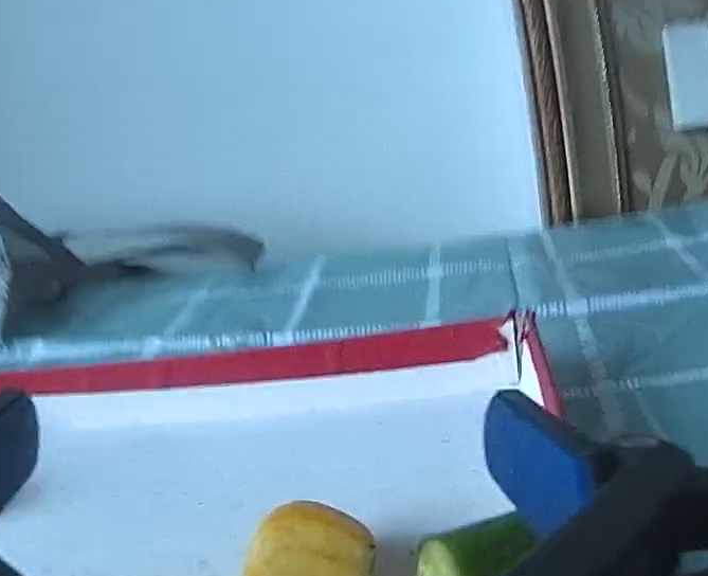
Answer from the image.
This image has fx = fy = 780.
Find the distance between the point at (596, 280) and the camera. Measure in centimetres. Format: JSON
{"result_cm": 50.1}

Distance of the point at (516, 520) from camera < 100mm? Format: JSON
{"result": false}

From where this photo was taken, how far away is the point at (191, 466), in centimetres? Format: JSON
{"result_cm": 35.1}

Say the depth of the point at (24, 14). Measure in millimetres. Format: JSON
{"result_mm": 769}

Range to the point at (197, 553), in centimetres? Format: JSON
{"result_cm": 28.9}

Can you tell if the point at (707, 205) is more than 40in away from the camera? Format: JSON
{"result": false}

